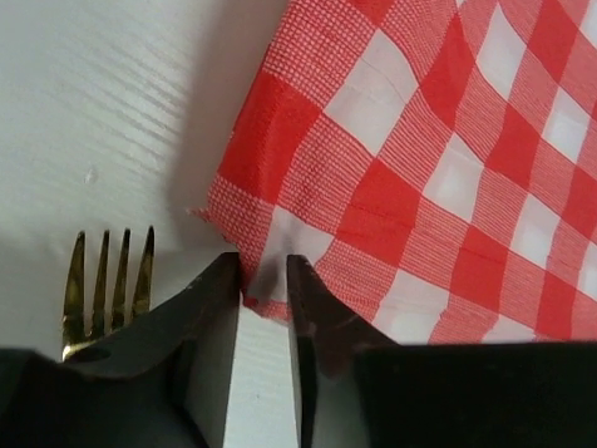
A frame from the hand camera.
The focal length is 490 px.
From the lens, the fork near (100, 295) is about 136 mm away.
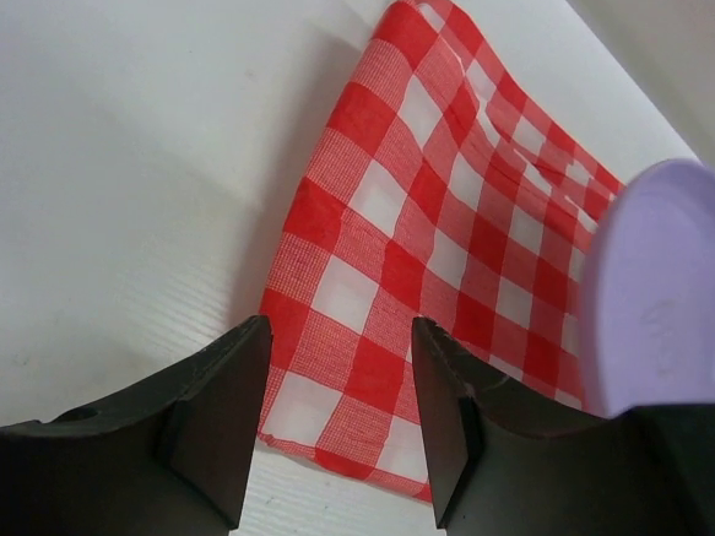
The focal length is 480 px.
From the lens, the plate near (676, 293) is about 274 mm away.
